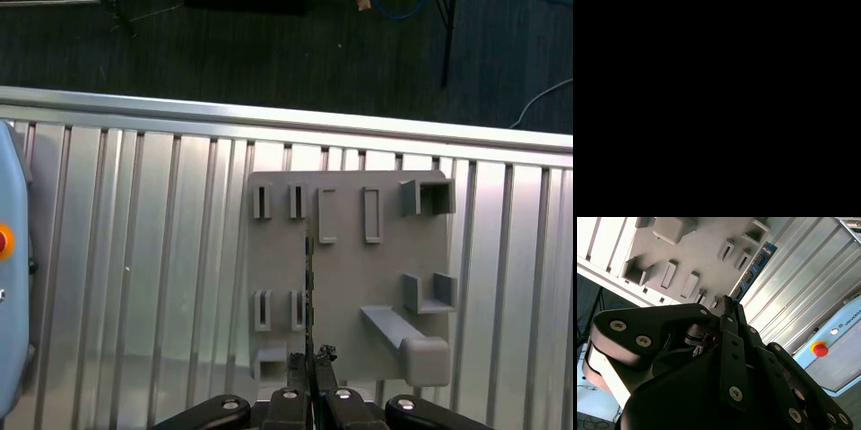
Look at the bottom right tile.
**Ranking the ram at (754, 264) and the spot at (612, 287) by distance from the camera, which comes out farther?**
The spot at (612, 287).

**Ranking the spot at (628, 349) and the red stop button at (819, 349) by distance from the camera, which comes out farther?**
The red stop button at (819, 349).

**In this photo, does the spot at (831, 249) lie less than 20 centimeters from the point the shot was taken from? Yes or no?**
No.

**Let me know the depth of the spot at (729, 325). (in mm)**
119 millimeters.

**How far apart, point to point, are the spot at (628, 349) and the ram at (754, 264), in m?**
0.120 meters.

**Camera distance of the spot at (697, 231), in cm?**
31.1 centimeters.

